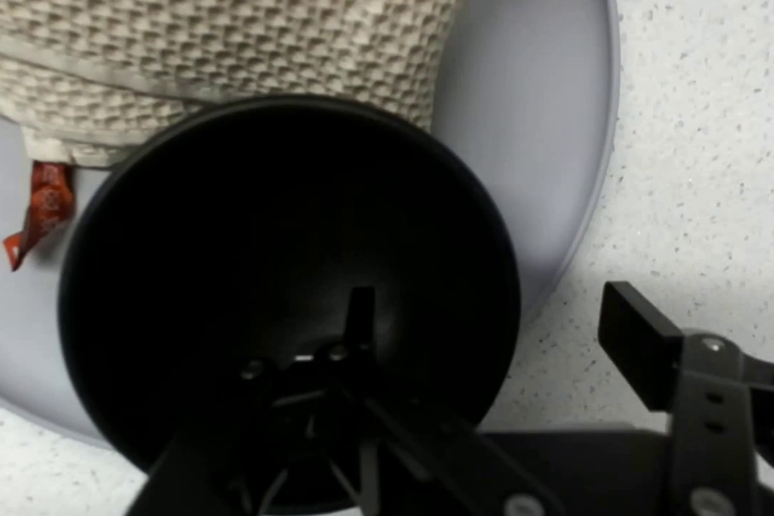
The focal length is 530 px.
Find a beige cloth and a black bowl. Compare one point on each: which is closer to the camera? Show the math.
Beige cloth: at (92, 69), depth ≈ 14.4 cm
Black bowl: at (293, 200), depth ≈ 16.8 cm
Depths: 14.4 < 16.8
Closer to the camera: beige cloth
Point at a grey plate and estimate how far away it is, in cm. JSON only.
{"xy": [527, 96], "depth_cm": 19.7}
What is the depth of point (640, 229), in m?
0.22
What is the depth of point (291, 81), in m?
0.16
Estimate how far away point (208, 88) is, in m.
0.16
